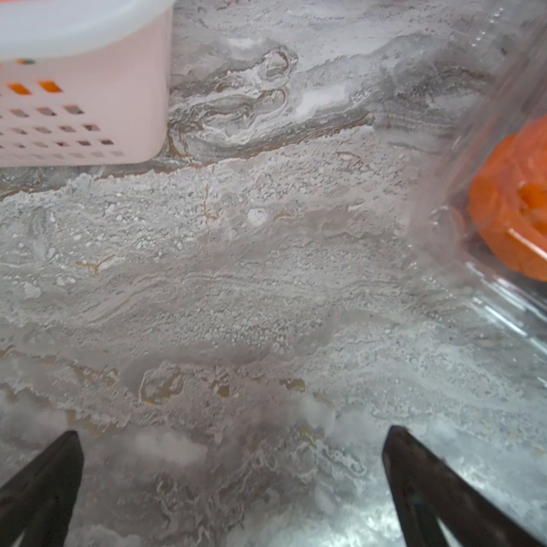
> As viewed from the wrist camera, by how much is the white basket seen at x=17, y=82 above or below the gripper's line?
up 93mm
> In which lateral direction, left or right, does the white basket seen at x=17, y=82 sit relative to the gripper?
left
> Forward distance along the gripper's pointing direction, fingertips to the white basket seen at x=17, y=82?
52mm
